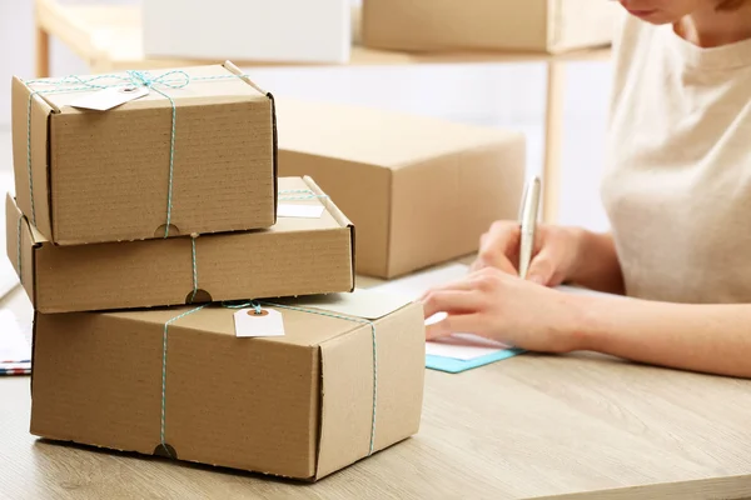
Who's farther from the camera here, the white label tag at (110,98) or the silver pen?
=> the silver pen
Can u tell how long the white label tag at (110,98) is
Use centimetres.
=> 7 centimetres
